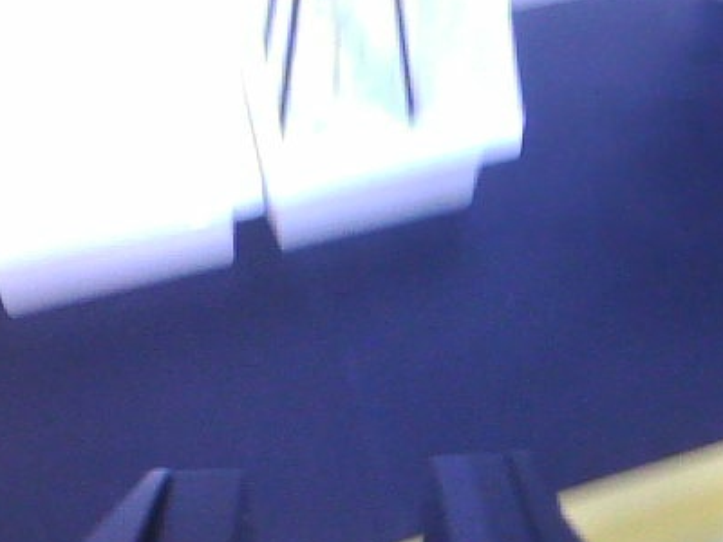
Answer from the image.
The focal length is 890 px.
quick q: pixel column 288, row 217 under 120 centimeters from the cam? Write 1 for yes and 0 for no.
1
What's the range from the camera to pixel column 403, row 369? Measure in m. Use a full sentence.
From the lens, pixel column 403, row 369 is about 0.480 meters away.
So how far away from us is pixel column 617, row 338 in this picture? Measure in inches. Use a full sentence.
Pixel column 617, row 338 lies at roughly 19.9 inches from the camera.
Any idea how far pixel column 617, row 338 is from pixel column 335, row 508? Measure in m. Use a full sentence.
The vector from pixel column 617, row 338 to pixel column 335, row 508 has a length of 0.194 meters.
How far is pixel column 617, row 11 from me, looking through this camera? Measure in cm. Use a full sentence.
The z-distance from the camera to pixel column 617, row 11 is 77.3 centimeters.
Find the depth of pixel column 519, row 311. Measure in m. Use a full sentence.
In this image, the depth of pixel column 519, row 311 is roughly 0.516 meters.
